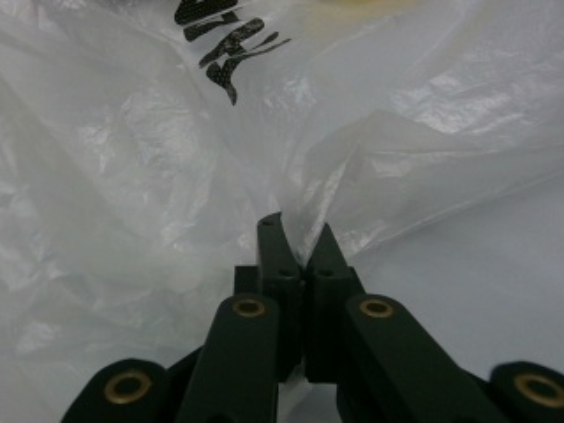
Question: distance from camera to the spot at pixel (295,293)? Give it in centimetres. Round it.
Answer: 8

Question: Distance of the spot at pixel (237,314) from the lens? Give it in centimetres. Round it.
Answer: 7

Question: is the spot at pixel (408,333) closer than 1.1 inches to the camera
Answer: no

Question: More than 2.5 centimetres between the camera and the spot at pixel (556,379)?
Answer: yes

